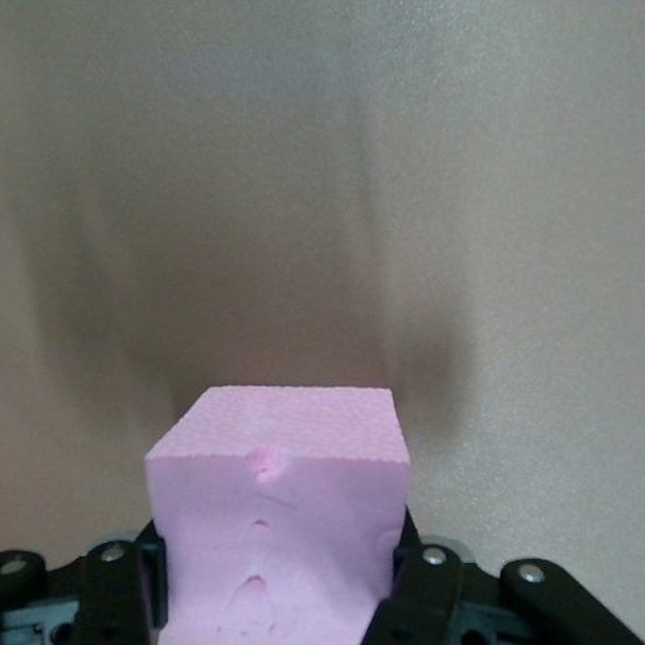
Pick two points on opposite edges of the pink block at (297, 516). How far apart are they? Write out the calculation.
True size ~ 5.6 cm
Endpoints: (155, 516), (403, 516)
Size in the image = 403 - 155 = 248 px
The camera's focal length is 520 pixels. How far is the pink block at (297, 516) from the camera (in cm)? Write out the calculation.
Distance = focal length * true size / size in the image = 520 * 5.6 / 248 = 11.7 cm
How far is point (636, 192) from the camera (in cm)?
15.3
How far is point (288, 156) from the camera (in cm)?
16.3
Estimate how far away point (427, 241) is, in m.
0.162
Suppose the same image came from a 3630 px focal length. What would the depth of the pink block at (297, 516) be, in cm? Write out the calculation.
Distance = focal length * true size / size in the image = 3630 * 5.6 / 248 = 82.0 cm
